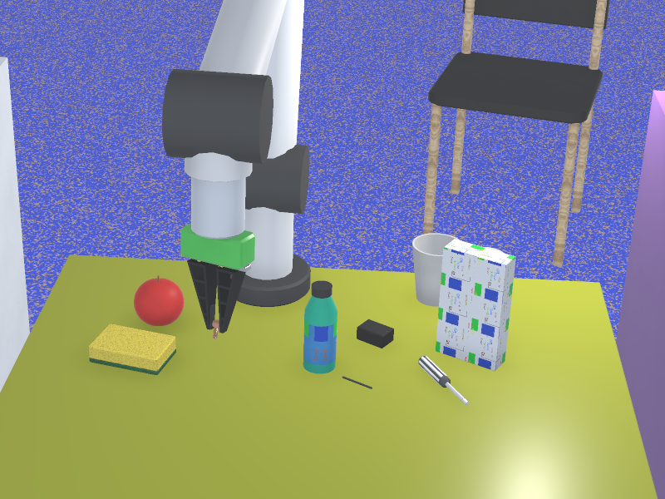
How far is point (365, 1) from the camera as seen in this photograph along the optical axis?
6074mm

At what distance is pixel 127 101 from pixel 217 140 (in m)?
3.321

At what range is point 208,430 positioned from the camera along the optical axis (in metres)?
1.819

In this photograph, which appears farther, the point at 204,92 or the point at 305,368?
the point at 305,368

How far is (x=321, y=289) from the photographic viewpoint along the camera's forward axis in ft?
6.250

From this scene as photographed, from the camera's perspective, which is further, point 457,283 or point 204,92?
point 457,283

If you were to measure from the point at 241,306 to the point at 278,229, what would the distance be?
5.46 inches

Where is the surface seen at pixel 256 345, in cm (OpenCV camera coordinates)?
(-11.5, 14.5, 202.2)

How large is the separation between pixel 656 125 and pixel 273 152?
23.24 inches

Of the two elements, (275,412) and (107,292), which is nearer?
(275,412)

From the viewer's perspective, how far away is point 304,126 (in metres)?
4.677

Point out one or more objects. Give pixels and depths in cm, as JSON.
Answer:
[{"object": "bottle", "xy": [320, 329], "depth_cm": 192.2}, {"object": "sponge", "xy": [132, 349], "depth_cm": 194.6}]

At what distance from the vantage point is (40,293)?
3.549 meters

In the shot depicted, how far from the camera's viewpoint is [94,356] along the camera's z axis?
195.7 cm

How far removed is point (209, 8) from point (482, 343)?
4.173 meters

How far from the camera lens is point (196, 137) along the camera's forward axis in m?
1.600

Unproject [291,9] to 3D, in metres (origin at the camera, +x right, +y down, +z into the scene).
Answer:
(-0.062, -0.360, 2.011)

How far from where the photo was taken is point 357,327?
6.682 ft
